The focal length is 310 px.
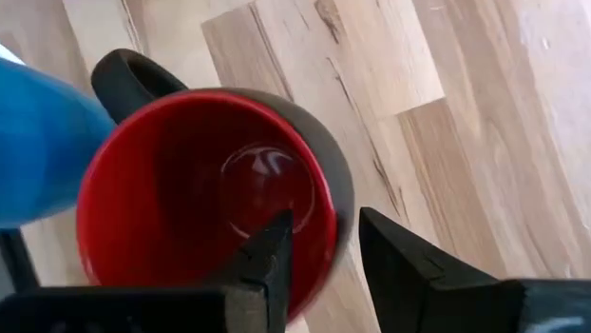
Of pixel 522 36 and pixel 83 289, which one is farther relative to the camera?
pixel 522 36

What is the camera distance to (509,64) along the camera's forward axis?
184 mm

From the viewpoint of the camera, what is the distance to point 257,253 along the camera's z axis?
7.1 centimetres

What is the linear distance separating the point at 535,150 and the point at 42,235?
0.342 metres

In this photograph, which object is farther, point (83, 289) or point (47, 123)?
point (47, 123)

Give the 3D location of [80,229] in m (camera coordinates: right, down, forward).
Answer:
(-0.069, 0.020, 0.098)

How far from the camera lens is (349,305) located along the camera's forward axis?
0.202 metres

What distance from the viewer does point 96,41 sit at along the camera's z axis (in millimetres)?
218

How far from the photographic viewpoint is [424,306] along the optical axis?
2.43 inches

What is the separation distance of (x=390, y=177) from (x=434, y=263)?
0.435ft

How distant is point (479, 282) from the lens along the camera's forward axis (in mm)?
59

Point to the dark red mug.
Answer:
(213, 187)

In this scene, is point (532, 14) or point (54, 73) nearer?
point (532, 14)

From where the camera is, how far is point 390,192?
7.70 inches

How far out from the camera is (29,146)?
135 mm

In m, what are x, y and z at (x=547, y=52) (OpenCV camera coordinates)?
(0.150, -0.068, 0.181)

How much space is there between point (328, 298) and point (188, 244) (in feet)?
0.357

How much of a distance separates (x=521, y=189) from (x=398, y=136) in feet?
0.265
